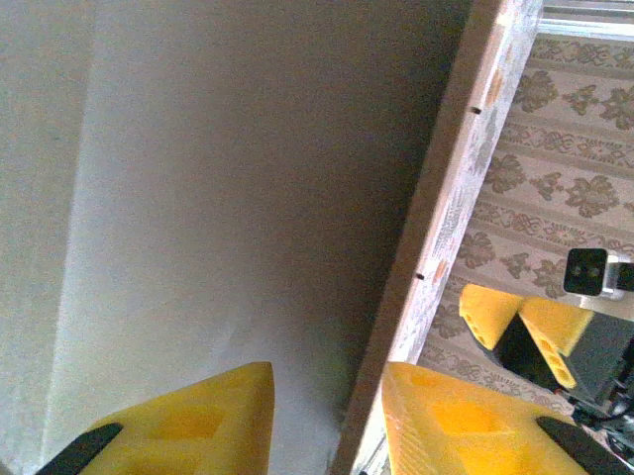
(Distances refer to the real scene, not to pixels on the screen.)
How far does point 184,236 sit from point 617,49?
743 millimetres

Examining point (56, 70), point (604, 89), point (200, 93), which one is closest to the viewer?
point (56, 70)

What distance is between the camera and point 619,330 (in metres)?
0.250

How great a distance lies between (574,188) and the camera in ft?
2.019

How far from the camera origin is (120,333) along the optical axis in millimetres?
96

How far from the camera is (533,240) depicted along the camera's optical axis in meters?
0.645

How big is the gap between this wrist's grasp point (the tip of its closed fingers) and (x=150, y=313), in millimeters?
50

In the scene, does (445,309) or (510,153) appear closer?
(510,153)

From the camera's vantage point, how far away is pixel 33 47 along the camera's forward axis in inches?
2.41

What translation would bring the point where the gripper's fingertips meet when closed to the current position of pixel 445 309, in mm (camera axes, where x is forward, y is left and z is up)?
(620, -230, -98)

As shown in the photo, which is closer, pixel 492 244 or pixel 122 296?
pixel 122 296

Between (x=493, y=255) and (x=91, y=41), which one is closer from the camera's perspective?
(x=91, y=41)

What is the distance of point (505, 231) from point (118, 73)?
2.266 feet

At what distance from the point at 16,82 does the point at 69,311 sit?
0.151ft

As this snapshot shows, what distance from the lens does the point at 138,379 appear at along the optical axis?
0.107 m

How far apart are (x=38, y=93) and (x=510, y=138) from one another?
715 mm

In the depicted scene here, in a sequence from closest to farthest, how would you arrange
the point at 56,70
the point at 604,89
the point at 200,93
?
the point at 56,70 < the point at 200,93 < the point at 604,89

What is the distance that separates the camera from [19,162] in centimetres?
6.5

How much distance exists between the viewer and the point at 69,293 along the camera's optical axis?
0.081m

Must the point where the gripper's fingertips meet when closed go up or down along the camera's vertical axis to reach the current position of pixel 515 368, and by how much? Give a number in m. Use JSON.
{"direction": "down", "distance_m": 0.078}

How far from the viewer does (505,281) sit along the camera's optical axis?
666 millimetres

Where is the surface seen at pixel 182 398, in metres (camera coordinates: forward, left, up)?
(0.073, 0.026, -0.030)

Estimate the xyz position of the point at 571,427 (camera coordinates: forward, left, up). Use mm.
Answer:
(61, -40, -30)

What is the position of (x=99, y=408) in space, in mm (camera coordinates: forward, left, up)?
(98, 57, -44)

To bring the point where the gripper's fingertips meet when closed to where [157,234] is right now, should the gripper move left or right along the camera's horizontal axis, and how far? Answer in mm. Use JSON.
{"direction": "left", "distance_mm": 42}

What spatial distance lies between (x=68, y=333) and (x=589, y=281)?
1.192 feet

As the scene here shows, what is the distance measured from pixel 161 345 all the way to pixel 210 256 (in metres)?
0.029
